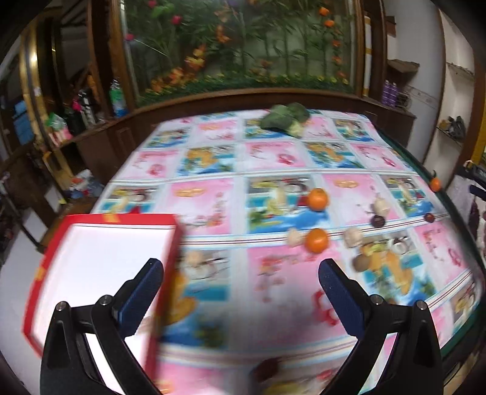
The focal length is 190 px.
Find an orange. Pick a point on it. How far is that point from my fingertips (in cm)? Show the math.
Where the fingertips would meet: at (240, 254), depth ≈ 13.1 cm
Orange: at (316, 243), depth ≈ 20.5 cm
Ahead = object depth − fingertip depth = 20.5 − 13.1 = 7.4 cm
Right of the fingertips ≈ 8.8 cm
Down from the fingertips ≈ 1.0 cm
Distance = √(ahead² + right² + down²) = √(7.4² + 8.8² + 1.0²) = 11.5 cm
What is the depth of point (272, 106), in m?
1.181
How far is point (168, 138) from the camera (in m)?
0.507
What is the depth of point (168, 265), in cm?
19.2
